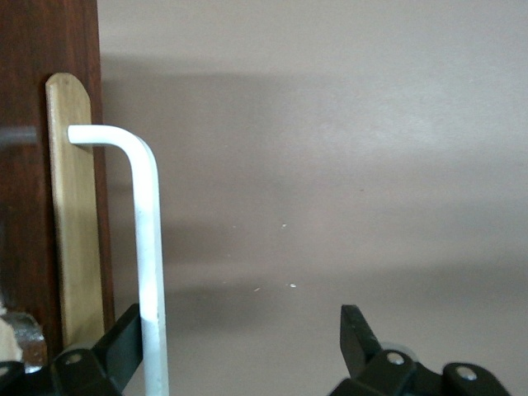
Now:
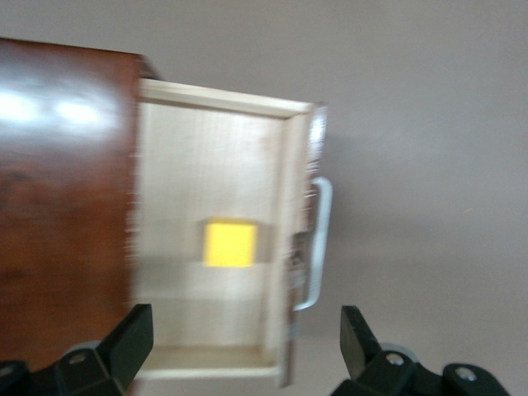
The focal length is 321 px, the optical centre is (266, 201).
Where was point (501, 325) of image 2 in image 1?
out of view
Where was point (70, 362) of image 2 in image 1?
on the gripper
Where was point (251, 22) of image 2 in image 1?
out of view
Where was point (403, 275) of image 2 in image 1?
[510, 325]
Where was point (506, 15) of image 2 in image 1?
out of view
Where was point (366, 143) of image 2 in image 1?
[408, 84]
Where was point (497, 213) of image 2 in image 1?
out of view
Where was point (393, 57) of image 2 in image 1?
out of view
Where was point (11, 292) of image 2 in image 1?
out of view
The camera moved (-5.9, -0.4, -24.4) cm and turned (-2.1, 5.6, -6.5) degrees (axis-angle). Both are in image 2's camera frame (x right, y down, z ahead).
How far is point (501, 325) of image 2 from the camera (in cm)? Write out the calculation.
Match in image 1: out of view, so can't triangulate
Estimated depth ≈ 60.4 cm
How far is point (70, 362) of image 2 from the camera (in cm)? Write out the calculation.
Match in image 1: it moves with the camera, so can't triangulate
Estimated depth ≈ 10.2 cm
